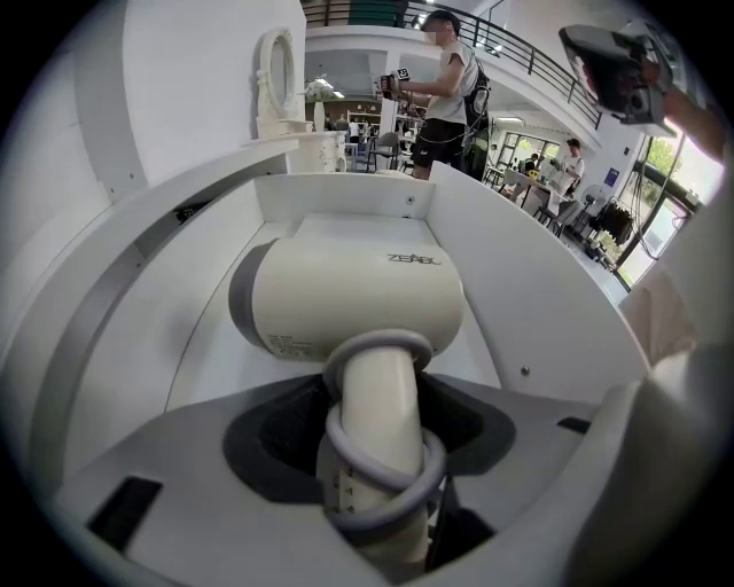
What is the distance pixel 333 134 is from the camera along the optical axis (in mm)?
823

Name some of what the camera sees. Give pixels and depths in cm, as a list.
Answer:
- hair dryer (345, 302): 7.3 cm

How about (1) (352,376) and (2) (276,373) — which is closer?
(1) (352,376)

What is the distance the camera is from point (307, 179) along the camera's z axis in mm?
227

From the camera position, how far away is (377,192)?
0.246 meters

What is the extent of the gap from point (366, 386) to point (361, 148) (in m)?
5.031

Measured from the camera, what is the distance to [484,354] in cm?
12.6

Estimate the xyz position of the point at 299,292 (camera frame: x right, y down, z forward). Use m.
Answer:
(-0.030, 0.001, 0.071)

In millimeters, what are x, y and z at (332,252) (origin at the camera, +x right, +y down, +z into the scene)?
(-17, -18, 78)

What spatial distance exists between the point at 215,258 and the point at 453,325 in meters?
0.235

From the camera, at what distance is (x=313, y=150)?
30.14 inches

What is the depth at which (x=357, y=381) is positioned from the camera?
6.7cm

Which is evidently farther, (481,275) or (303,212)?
(303,212)

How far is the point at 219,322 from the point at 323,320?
0.447 ft

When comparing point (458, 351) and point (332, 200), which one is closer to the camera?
point (458, 351)

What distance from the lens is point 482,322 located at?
14.7 centimetres

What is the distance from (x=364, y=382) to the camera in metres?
0.066

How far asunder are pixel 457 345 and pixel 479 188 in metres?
0.156
